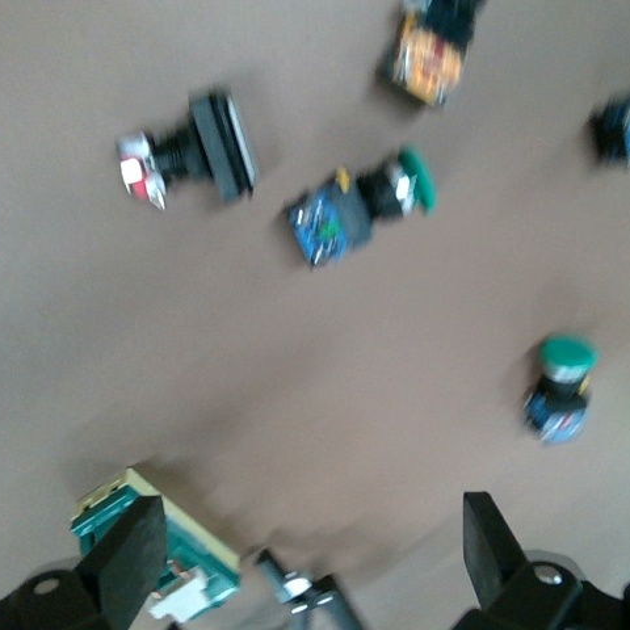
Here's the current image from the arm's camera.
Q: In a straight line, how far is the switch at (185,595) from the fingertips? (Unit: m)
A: About 0.232m
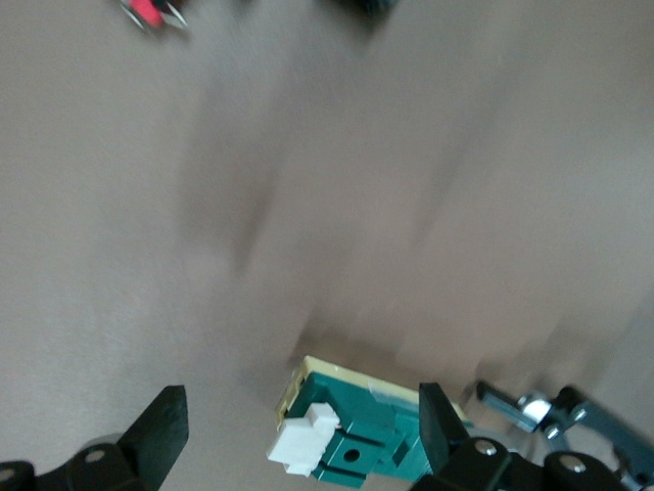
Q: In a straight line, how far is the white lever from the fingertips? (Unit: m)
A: About 0.044m
